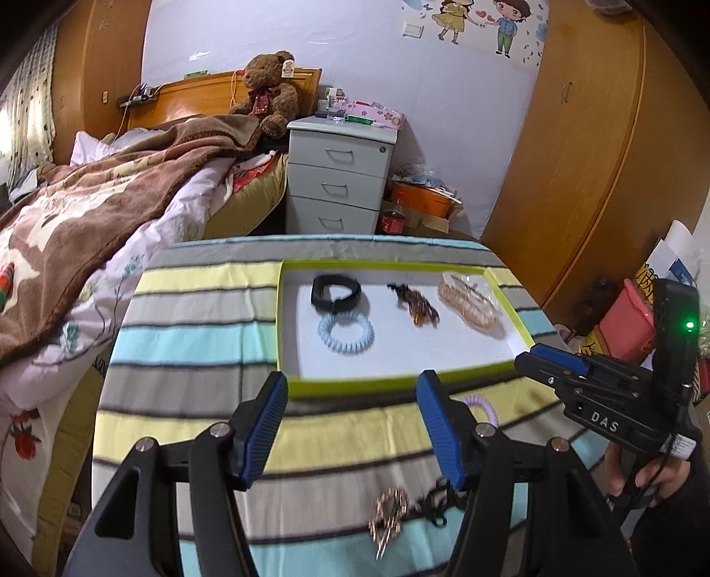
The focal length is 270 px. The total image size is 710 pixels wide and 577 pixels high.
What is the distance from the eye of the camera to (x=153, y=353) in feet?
0.72

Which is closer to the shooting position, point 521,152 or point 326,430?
point 326,430

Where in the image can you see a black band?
[335, 293]

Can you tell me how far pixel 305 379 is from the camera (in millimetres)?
198

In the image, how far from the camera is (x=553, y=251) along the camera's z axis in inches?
27.91

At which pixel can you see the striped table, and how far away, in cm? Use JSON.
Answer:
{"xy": [187, 337], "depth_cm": 24.0}

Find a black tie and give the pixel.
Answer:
[437,502]

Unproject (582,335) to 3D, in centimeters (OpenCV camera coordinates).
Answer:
(85.1, 11.1, 72.9)

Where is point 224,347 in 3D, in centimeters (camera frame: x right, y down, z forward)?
(-12.3, 4.1, 24.2)

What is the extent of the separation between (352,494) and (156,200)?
76.1 centimetres

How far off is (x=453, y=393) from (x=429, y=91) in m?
1.40

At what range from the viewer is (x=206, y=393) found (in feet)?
0.67

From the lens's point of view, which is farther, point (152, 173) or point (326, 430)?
point (152, 173)

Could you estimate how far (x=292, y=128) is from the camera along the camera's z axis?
0.82m

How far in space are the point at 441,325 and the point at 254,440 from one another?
0.27 metres

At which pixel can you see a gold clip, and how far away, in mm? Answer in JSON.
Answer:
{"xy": [388, 515], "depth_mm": 158}

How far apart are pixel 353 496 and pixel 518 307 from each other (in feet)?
1.14

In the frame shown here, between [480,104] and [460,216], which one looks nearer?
[480,104]

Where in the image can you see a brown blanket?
(102, 209)

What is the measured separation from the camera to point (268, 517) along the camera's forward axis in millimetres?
145

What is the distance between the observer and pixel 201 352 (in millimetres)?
233

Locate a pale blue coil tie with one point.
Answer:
[346,333]

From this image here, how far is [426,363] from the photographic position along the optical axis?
0.870ft
